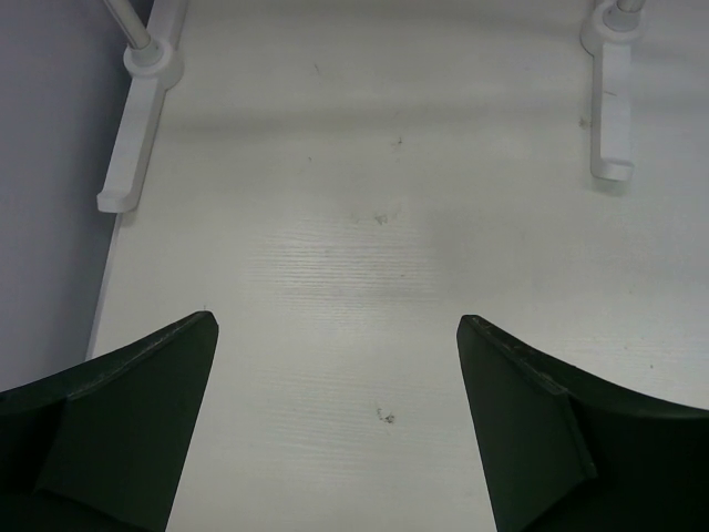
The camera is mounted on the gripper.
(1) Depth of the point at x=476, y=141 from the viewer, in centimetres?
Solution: 44.6 centimetres.
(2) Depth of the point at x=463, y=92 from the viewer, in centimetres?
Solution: 46.4 centimetres.
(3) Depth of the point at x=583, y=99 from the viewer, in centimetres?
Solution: 45.0 centimetres.
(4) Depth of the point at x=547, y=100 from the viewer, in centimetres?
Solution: 45.3 centimetres.
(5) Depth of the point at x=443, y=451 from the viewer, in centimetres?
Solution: 36.7 centimetres.
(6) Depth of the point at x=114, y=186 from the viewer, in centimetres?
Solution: 43.5 centimetres.
